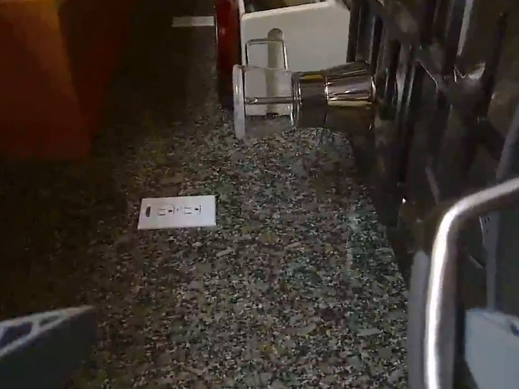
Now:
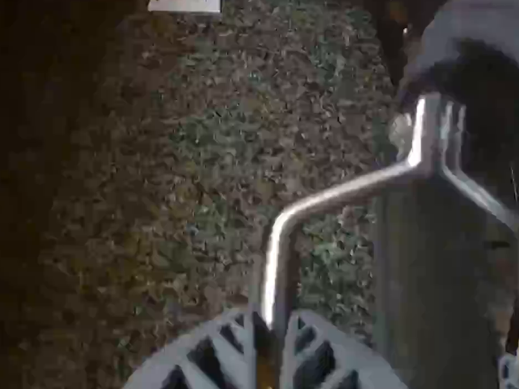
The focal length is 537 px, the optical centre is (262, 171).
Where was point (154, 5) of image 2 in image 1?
[144, 222]
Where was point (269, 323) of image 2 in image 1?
moved
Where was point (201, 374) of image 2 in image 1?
on the gripper
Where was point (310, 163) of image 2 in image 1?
out of view
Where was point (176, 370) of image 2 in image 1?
on the gripper
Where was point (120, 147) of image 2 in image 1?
out of view
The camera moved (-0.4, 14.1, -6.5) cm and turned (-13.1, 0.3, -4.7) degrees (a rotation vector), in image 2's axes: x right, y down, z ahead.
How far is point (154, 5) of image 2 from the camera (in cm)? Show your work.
In image 1: (144, 222)
Lens distortion: small
With the camera's turn undone = (144, 222) rotated by (13.1, -0.3, 4.7) degrees = (142, 89)
Parallax in y = 89 − 5 = 84 px
Pixels from centre = 89 − 171 = -82 px
Depth = (focal length × move down − pixels from centre × move ahead) / parallax = (537 × 14.1 − (-82) × (-6.5)) / 84 = (7571.7 − 533) / 84 = 7038.7 / 84 = 83.8 cm
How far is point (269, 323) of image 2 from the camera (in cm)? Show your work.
In image 1: it moved, so can't triangulate
Depth by eye ≈ 11.5 cm
